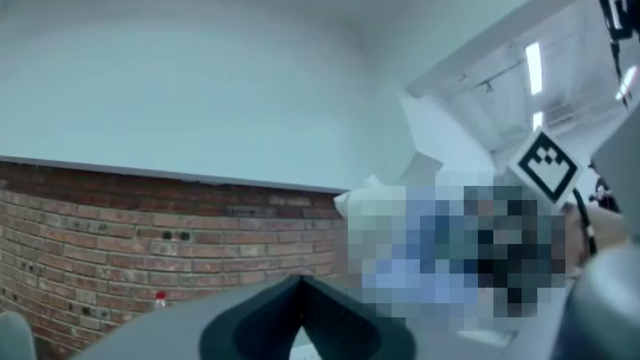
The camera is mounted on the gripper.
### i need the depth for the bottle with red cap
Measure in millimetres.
Roughly 491 mm.

